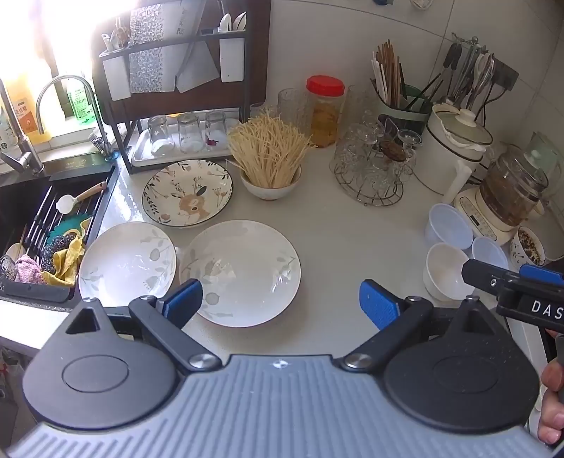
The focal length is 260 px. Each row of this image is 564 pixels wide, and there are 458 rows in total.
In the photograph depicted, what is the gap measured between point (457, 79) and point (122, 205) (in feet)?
2.994

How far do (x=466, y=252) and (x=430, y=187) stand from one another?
0.670 ft

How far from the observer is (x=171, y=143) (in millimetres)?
599

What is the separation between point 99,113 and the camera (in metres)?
0.499

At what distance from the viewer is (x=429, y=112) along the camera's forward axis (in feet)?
1.914

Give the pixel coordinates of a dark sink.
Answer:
(31, 211)

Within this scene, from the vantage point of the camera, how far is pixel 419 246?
19.26 inches

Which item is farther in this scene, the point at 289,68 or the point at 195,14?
the point at 289,68

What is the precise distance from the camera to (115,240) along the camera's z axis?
407 millimetres

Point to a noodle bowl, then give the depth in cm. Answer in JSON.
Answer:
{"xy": [269, 184], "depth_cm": 49.1}

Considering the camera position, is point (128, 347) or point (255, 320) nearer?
point (128, 347)

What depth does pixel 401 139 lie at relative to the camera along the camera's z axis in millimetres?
497

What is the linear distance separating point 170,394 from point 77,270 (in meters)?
0.580

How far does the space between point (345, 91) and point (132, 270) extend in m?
0.634

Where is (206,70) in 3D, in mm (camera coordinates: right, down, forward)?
(-148, -295, 430)

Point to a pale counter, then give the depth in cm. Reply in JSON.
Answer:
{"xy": [335, 225], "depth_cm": 50.2}

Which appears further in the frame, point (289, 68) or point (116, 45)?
point (289, 68)

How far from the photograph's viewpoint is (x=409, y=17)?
0.456 m

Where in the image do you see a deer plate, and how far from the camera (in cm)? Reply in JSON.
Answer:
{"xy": [187, 192], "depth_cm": 50.9}

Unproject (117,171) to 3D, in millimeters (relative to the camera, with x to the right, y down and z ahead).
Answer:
(-404, -131, 545)

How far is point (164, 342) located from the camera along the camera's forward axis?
2.67 inches
